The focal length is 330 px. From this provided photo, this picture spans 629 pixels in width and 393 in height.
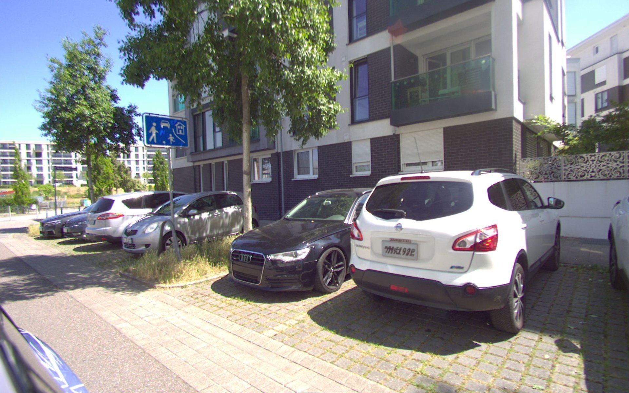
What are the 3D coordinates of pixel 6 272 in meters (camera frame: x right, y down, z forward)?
(-6.45, 1.60, 6.94)

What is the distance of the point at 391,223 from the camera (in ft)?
10.9

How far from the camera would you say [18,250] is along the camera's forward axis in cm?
1042

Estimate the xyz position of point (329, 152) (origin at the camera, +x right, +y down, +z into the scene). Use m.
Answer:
(0.77, -1.62, 12.65)

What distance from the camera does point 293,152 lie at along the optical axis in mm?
14028

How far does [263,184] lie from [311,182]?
3017 millimetres

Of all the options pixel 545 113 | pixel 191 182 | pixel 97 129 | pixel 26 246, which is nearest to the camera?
pixel 545 113

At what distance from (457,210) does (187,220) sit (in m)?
6.87

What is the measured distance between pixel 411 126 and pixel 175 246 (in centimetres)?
766

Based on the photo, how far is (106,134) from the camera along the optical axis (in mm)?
15531

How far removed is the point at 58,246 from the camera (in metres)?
10.9

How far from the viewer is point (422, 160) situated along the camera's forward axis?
10.2 metres

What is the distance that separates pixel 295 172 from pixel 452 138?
662 centimetres

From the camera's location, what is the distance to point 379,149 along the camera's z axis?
11219 millimetres

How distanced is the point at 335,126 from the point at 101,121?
12.3 metres

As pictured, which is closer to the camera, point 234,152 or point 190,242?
point 190,242

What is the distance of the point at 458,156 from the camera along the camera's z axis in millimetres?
9487

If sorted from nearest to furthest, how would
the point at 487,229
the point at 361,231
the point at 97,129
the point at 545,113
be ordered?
the point at 487,229 → the point at 361,231 → the point at 545,113 → the point at 97,129

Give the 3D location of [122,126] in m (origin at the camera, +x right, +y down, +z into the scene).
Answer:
(-9.13, -3.24, 15.92)

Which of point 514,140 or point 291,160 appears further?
point 291,160

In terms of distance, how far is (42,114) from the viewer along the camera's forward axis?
14.7 meters

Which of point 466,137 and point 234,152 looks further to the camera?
point 234,152

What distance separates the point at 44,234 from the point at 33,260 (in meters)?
5.08
